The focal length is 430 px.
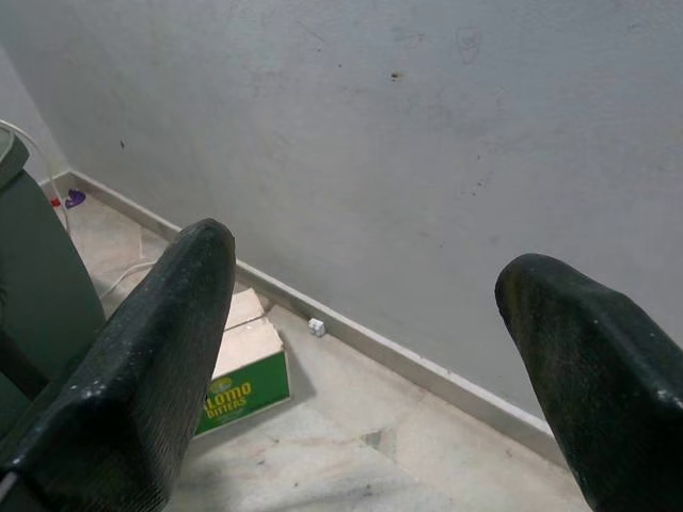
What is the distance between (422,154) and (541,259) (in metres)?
0.546

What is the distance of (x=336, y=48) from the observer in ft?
1.964

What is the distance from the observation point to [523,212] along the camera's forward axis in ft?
1.873

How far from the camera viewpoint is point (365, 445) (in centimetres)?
86.0

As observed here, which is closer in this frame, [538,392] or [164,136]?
[538,392]

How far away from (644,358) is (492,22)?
0.490 meters

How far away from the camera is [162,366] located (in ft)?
0.211

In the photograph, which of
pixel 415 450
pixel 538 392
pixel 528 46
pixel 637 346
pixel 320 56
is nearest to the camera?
pixel 637 346

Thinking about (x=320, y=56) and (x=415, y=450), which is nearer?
(x=320, y=56)

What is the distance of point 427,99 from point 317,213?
0.345 meters

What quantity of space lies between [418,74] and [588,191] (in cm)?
25.0

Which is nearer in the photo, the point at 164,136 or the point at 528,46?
the point at 528,46

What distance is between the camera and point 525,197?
558mm

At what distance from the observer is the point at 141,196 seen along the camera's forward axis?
1315 millimetres

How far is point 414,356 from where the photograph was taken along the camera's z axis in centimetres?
90.6

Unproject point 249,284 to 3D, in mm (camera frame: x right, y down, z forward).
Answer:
(-256, 87, 1172)

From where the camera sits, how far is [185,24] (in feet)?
2.508

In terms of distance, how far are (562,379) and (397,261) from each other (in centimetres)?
70.6

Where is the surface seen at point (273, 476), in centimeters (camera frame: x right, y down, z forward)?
(-13.6, 43.4, 83.4)

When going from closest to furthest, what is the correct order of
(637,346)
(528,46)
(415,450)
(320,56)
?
(637,346) < (528,46) < (320,56) < (415,450)

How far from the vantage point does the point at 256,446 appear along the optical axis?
0.875 metres

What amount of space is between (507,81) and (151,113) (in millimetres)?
822

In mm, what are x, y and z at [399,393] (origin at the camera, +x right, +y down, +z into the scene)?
(120, 304, 932)
